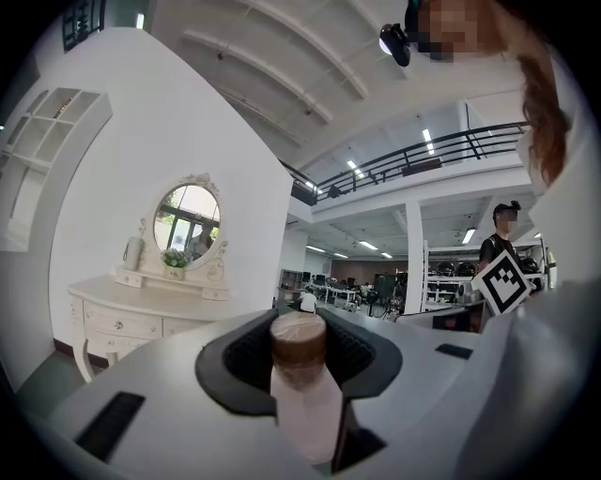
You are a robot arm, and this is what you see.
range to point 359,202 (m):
2.71
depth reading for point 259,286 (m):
1.15
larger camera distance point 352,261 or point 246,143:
point 352,261
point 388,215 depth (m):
2.95
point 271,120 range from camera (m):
4.01
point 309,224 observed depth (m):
3.81
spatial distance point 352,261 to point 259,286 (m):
5.25
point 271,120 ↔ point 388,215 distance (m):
4.80
